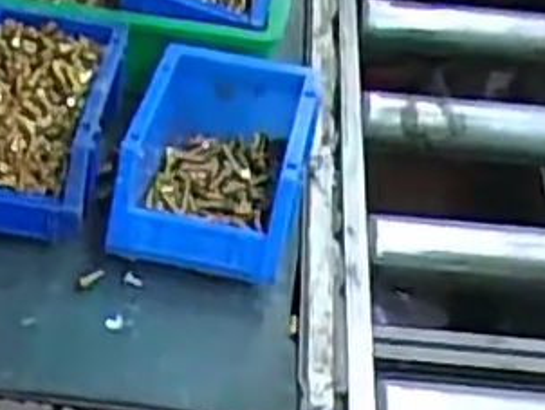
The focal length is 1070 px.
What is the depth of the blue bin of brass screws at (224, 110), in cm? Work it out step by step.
Edges: (233, 54), (191, 270)
True size ≈ 14.2 cm
Apparent size = √((233 − 191)² + (270 − 54)²) = 220 px
Depth = focal length × true size / apparent size = 1070 × 14.2 / 220 = 69.1 cm
